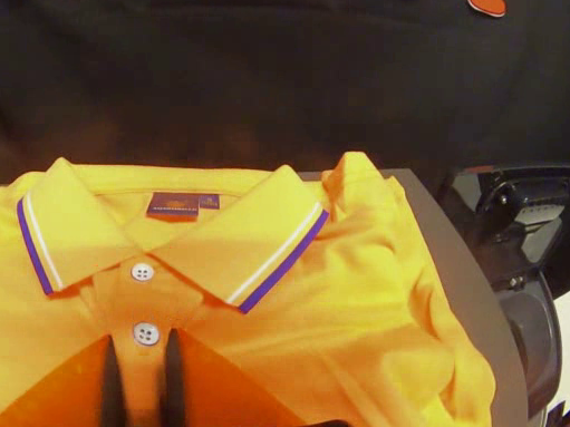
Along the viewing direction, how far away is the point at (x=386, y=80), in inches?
27.8 inches.

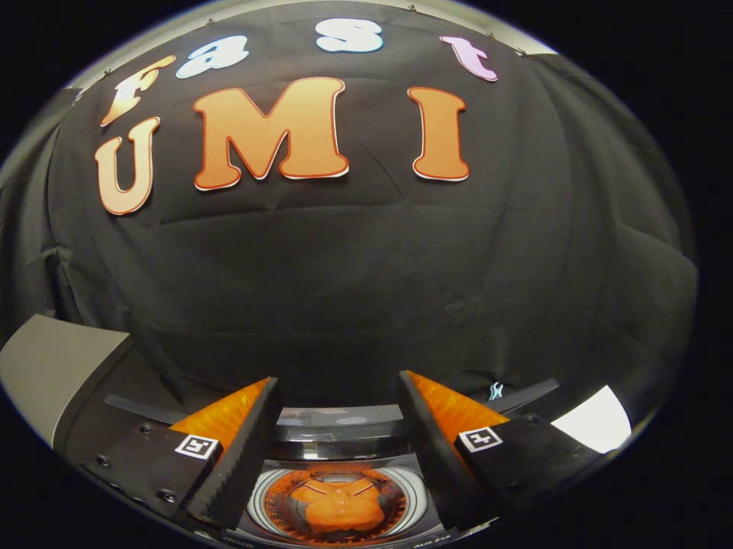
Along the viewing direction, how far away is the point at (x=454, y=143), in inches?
20.9 inches.

